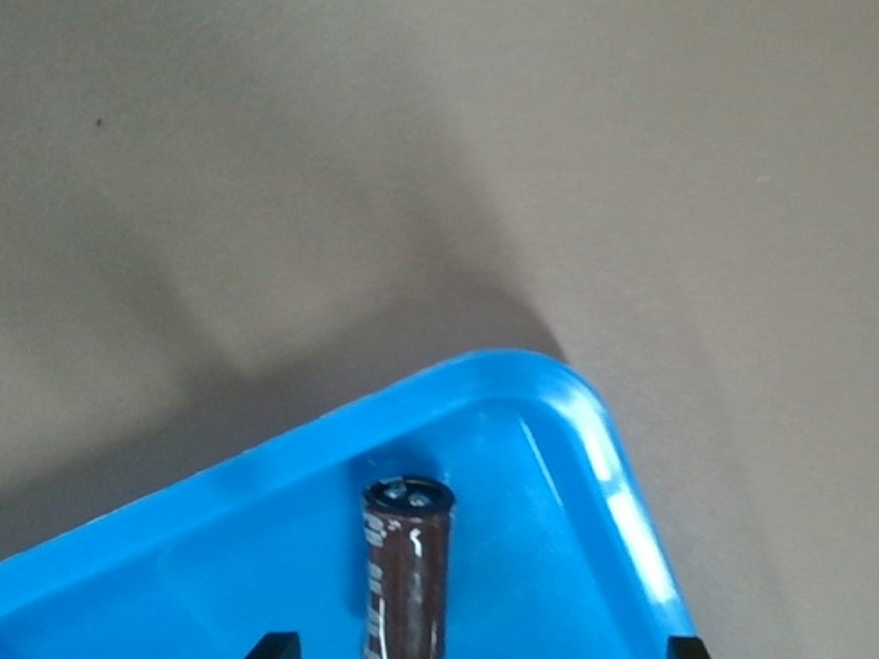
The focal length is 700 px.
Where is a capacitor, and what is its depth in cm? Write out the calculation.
Location: (407, 577)
Endpoints: (367, 578), (446, 578)
Size in pixels = 446 − 367 = 79 px
Real size ≈ 2.4 cm
Depth = focal length × real size / size in pixels = 700 × 2.4 / 79 = 21.3 cm
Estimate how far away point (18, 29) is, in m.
0.179
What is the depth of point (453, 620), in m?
0.254
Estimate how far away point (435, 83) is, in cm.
19.8
